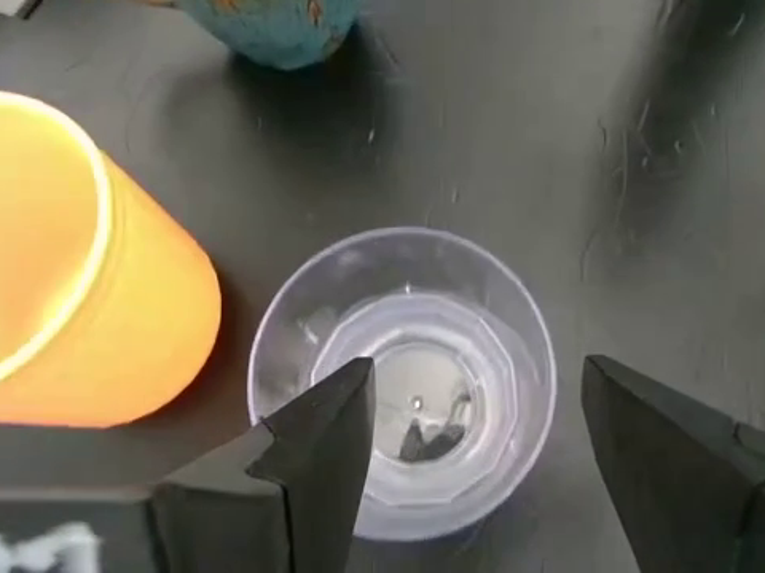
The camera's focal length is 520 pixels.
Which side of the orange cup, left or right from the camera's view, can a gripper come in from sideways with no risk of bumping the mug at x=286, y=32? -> left
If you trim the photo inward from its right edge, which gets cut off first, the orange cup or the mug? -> the mug
